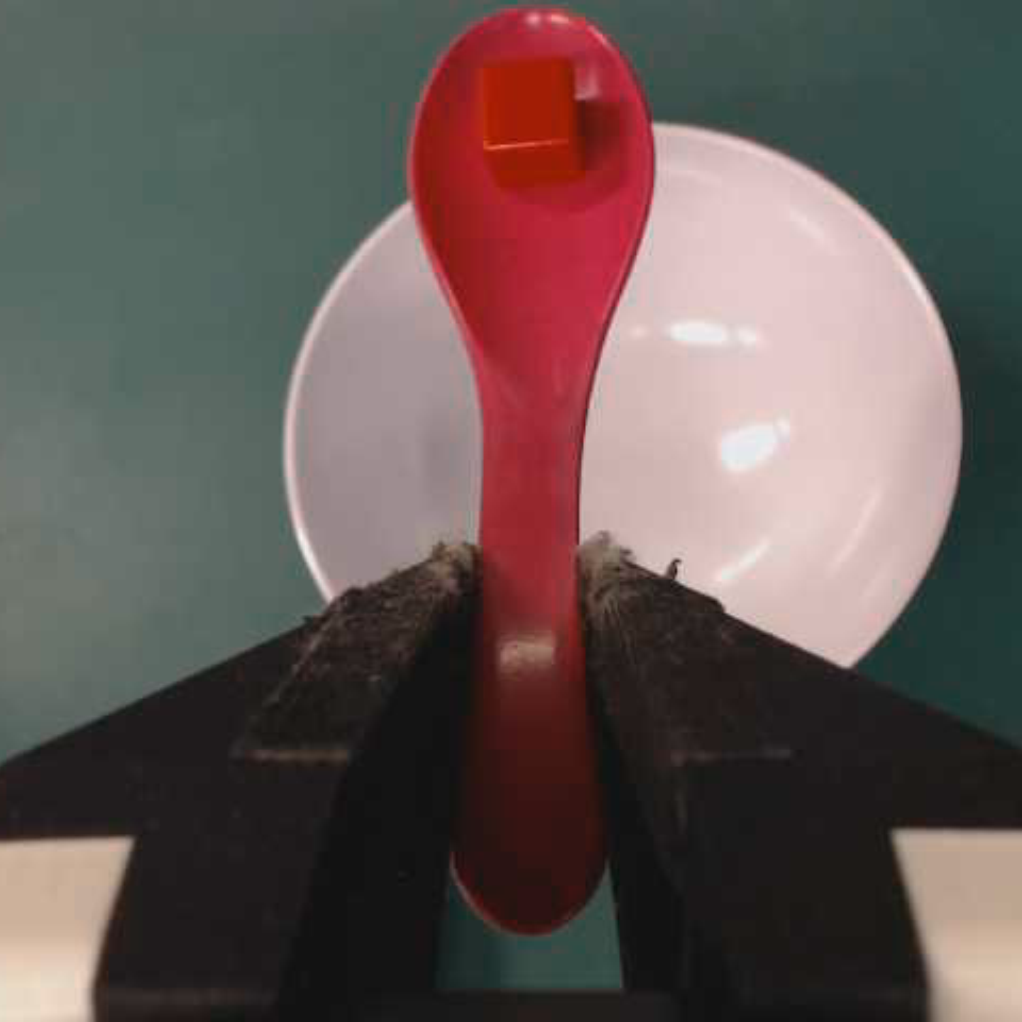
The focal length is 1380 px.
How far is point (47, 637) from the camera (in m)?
0.391
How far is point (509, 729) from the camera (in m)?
0.154
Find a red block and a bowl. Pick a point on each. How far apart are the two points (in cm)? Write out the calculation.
Red block: pixel (526, 109), depth ≈ 16.7 cm
Bowl: pixel (808, 407), depth ≈ 36.1 cm
Difference in the image plane ≈ 7.3 cm
Depth difference = 36.1 - 16.7 = 19.4 cm
Total distance = sqrt(difference in the image plane^2 + depth difference^2) = sqrt(7.3^2 + 19.4^2) = 20.7 cm
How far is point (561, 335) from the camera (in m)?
0.166
